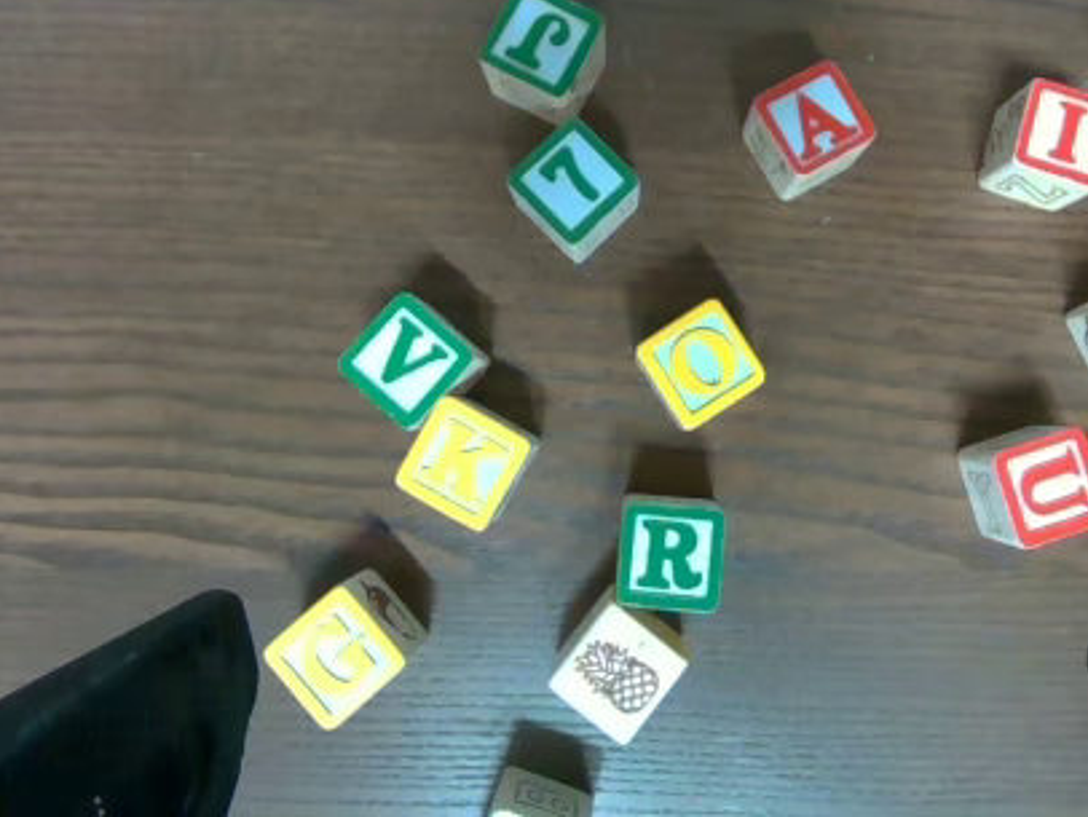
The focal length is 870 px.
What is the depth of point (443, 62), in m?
0.29
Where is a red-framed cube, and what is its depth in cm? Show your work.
Pixel: (810, 132)
Edges: (757, 158), (858, 102)
Size in pixels = √((858 − 757)² + (158 − 102)²) = 115 px
True size ≈ 3.6 cm
Depth = focal length × true size ÷ size in pixels = 870 × 3.6 ÷ 115 = 27.2 cm
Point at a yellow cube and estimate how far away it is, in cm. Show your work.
Pixel: (698, 360)
Edges: (673, 322), (728, 407)
Size in pixels = √((728 − 673)² + (407 − 322)²) = 101 px
True size ≈ 3.0 cm
Depth = focal length × true size ÷ size in pixels = 870 × 3.0 ÷ 101 = 25.8 cm
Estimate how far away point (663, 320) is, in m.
0.29
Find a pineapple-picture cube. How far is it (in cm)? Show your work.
Pixel: (625, 654)
Edges: (582, 713), (655, 617)
Size in pixels = √((655 − 582)² + (713 − 617)²) = 121 px
True size ≈ 3.4 cm
Depth = focal length × true size ÷ size in pixels = 870 × 3.4 ÷ 121 = 24.4 cm
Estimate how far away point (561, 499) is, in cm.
28.3
